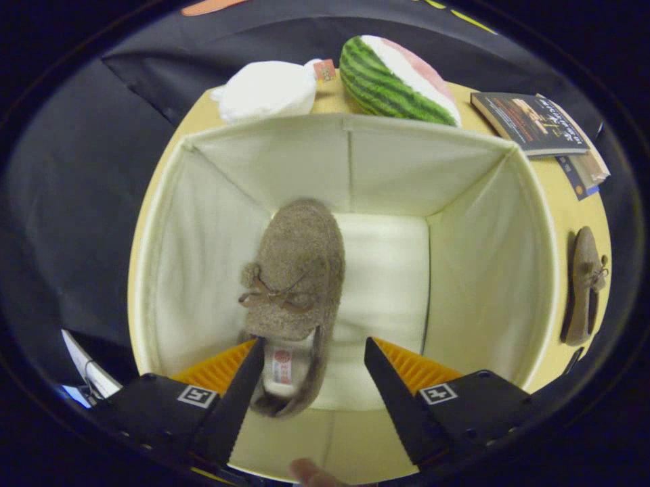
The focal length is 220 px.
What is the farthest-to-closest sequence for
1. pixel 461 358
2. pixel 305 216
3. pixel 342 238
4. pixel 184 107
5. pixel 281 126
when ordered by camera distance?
pixel 184 107, pixel 342 238, pixel 305 216, pixel 461 358, pixel 281 126

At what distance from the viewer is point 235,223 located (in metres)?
0.170

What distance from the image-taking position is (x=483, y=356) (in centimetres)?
9.0

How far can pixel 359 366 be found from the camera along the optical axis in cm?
19.0

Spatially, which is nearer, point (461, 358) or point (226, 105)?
point (461, 358)

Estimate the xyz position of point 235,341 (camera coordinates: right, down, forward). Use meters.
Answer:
(-0.075, 0.095, 0.155)

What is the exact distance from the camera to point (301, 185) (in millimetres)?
165

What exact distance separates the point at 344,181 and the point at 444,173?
7.2 cm

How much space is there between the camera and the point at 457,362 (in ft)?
0.389

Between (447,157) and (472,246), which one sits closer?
(447,157)

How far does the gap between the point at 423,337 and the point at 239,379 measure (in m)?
0.188

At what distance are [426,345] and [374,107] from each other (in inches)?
12.70

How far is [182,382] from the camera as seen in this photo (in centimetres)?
6.2

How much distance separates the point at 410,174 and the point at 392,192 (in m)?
0.035

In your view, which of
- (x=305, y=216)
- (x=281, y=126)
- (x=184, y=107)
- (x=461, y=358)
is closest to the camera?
(x=281, y=126)

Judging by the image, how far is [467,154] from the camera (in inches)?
3.59

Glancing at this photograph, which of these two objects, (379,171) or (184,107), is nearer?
(379,171)

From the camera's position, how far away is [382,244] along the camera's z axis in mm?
226

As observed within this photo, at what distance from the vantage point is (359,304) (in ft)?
0.690

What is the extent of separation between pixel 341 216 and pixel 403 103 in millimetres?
174

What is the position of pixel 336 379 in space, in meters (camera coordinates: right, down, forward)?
(0.013, 0.165, 0.187)

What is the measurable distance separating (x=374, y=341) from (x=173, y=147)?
48.9 centimetres

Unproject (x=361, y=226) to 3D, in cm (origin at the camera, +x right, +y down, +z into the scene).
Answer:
(4.0, -2.0, 23.2)
